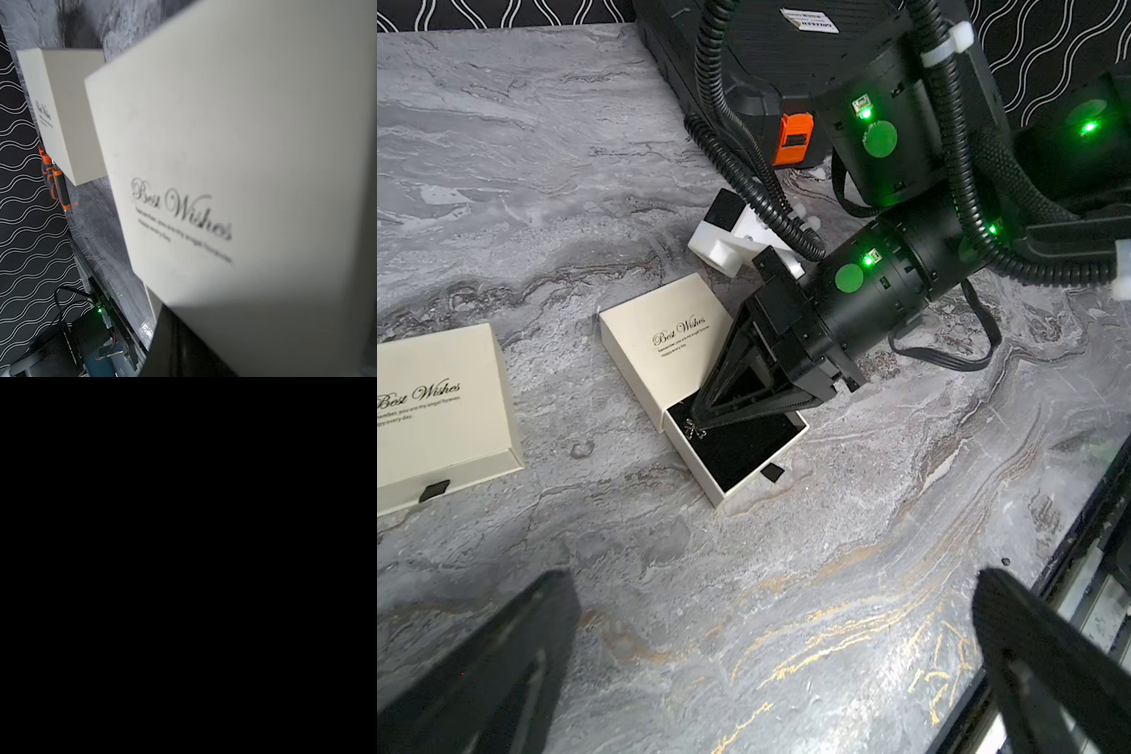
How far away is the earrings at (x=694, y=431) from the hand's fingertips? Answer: 18.4 centimetres
